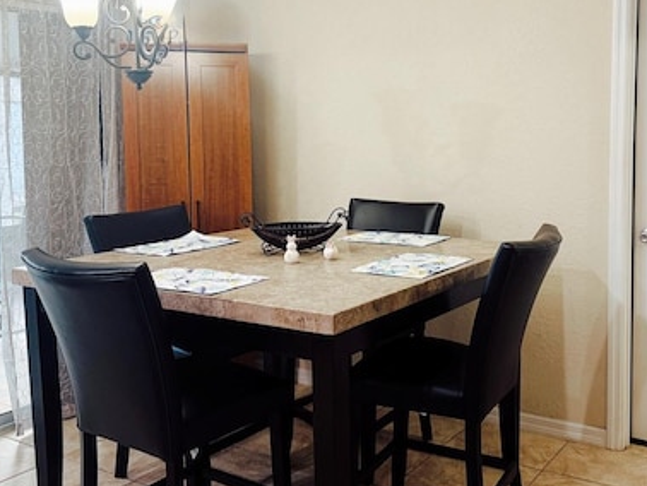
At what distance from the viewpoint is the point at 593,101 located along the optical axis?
295cm

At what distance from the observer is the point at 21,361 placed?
356 centimetres

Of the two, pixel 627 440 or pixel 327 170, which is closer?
pixel 627 440

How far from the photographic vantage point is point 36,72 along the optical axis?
11.3 feet

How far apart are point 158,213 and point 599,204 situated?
6.03 feet

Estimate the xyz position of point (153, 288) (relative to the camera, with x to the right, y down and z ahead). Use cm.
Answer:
(-42, 11, 191)

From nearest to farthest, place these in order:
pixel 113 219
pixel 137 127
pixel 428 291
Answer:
pixel 428 291, pixel 113 219, pixel 137 127

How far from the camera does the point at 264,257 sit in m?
2.65

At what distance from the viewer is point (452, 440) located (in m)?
3.28

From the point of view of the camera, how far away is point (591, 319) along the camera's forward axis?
10.2 ft

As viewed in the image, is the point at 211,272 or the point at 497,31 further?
the point at 497,31

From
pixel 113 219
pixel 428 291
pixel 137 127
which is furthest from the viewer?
pixel 137 127

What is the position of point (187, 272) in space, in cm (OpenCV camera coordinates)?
(-42, 9, 238)

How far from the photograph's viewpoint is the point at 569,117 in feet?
9.92

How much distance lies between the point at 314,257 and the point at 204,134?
4.52ft

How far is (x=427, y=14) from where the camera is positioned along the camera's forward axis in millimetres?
3358

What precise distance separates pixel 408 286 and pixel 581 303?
4.36ft

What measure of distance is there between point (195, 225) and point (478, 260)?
5.70ft

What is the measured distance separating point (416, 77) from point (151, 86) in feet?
4.17

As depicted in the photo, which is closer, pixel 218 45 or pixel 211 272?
pixel 211 272

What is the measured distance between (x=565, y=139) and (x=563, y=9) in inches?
21.3

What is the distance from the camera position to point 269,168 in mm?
4055

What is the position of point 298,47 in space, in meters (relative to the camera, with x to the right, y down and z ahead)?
(-0.13, -1.02, 3.83)
